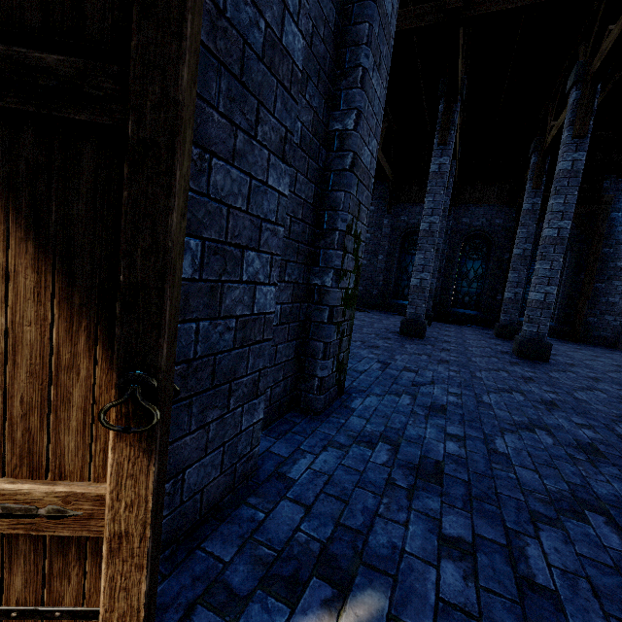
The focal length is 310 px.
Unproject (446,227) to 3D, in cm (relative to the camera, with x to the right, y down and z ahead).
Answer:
(687, -421, 1576)

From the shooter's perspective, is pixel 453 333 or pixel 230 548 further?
pixel 453 333

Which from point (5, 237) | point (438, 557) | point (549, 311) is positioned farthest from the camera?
point (549, 311)

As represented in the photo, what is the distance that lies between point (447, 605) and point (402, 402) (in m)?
2.54

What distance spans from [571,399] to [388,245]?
1308 cm

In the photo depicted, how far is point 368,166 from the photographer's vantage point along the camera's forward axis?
11.2 ft

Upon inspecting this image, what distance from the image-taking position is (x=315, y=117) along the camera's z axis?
2.74 m

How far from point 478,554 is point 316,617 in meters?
1.02

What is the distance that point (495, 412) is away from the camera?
157 inches

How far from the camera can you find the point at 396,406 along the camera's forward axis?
3766mm

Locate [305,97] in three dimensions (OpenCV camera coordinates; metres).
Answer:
(-0.04, -1.75, 2.54)

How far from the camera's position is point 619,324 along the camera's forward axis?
13242mm

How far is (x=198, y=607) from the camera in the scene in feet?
4.28

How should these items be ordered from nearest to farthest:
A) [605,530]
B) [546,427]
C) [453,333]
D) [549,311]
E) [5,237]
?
[5,237] → [605,530] → [546,427] → [549,311] → [453,333]

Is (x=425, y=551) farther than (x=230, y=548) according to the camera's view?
Yes

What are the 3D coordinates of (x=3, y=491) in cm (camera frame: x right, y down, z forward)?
(-87, 51, 88)

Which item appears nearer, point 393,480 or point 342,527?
point 342,527

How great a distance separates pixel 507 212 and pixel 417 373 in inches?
519

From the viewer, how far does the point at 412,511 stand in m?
2.03

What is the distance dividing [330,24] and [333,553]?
3948 mm

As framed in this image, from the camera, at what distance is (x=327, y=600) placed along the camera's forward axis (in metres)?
1.40

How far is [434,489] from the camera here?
2285 millimetres

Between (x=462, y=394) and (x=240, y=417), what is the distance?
3.80 meters
